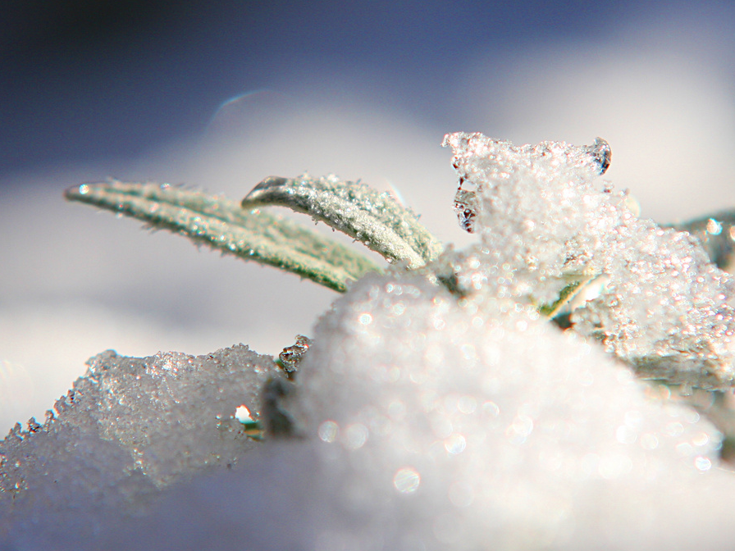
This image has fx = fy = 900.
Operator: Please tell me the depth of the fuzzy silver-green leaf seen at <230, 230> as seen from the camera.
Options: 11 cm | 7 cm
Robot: 7 cm
